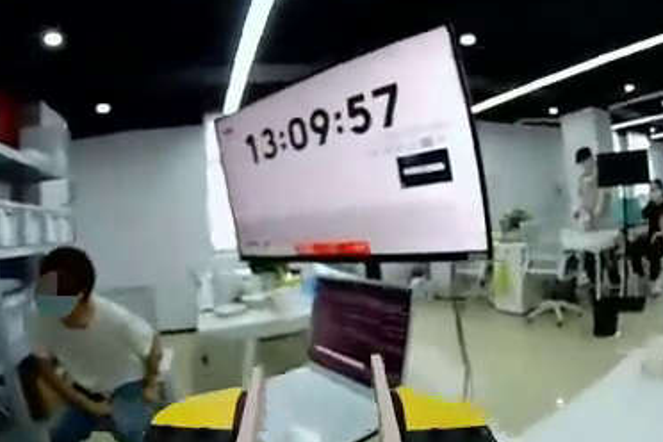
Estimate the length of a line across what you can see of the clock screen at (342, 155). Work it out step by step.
True size ≈ 34.0 cm
Edges: (333, 66), (354, 257)
Size in the image = √((354 − 333)² + (257 − 66)²) = 192 px
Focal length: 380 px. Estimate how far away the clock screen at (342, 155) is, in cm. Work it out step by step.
Depth = focal length × true size ÷ size in the image = 380 × 34.0 ÷ 192 = 67.3 cm
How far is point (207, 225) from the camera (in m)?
4.198
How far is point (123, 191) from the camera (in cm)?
395.3
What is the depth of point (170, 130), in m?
4.141
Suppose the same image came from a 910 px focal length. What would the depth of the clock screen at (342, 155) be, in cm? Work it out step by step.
Depth = focal length × true size ÷ size in the image = 910 × 34.0 ÷ 192 = 161.1 cm
